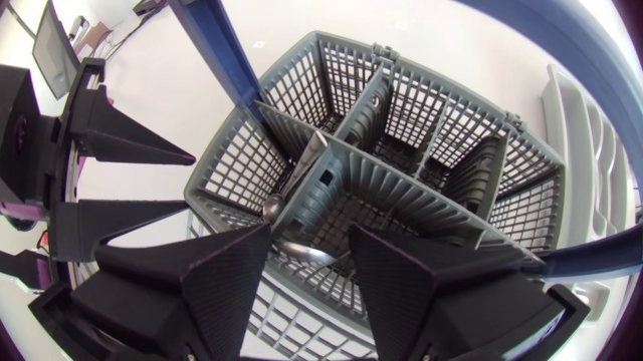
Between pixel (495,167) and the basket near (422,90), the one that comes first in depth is pixel (495,167).
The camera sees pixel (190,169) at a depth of 0.27 metres.
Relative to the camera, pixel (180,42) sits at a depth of 0.40 metres.
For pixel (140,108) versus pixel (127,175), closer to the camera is pixel (127,175).
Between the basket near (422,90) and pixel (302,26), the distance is 0.27 metres.
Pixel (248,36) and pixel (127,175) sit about 0.32 metres from each other.
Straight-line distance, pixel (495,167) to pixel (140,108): 0.53 metres.
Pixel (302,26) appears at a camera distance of 0.33 metres.
